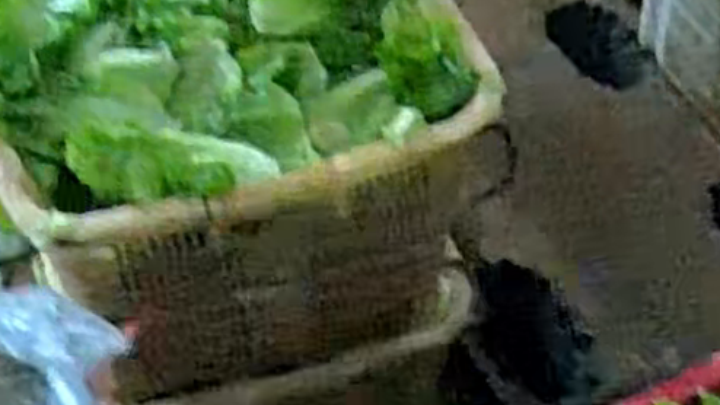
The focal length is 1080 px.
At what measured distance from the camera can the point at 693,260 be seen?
5.234ft

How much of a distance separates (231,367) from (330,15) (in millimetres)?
400

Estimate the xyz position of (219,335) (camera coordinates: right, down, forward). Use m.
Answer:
(-0.151, 0.142, 1.137)

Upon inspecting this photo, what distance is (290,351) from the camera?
3.874 ft

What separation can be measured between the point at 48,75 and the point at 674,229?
0.969m

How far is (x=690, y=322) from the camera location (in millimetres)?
1602

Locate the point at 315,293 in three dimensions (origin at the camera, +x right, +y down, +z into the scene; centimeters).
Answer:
(-4.9, 9.9, 116.5)

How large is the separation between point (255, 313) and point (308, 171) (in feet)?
0.832

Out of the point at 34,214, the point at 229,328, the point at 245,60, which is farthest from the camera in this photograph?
the point at 229,328

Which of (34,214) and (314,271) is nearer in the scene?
(34,214)

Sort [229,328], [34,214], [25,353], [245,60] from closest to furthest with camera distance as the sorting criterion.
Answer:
[25,353], [34,214], [245,60], [229,328]

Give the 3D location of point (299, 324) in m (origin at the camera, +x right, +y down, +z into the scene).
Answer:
(-0.067, 0.132, 1.171)

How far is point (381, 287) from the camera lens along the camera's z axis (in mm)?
1187

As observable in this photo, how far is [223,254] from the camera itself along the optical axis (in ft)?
3.631

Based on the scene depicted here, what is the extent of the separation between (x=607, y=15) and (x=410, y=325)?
884 millimetres

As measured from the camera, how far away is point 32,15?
3.375 feet

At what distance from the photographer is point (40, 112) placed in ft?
3.279

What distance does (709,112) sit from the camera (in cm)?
162.5

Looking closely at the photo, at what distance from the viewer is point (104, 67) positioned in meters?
1.017

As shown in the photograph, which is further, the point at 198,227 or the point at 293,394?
the point at 293,394

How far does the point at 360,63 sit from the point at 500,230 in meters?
0.682

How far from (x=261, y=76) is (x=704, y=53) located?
83.4 cm

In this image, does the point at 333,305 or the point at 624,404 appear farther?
the point at 333,305
